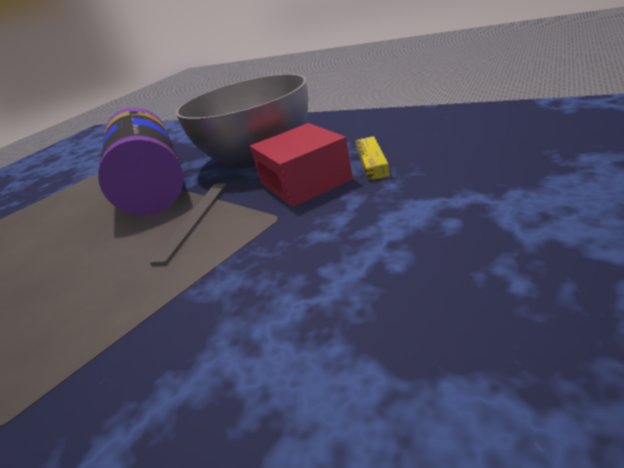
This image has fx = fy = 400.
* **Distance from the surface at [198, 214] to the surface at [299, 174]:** 9.2 centimetres
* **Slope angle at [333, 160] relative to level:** 90°
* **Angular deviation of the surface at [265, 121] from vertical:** 7°
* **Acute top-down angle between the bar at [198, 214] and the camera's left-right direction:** 78°
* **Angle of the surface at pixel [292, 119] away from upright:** 15°
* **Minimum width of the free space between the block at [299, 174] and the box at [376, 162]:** 1.1 centimetres
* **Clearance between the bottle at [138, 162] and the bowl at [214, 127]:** 1.7 centimetres
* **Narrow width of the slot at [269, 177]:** 1.8 centimetres
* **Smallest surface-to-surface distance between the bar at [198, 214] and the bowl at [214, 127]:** 2.6 centimetres
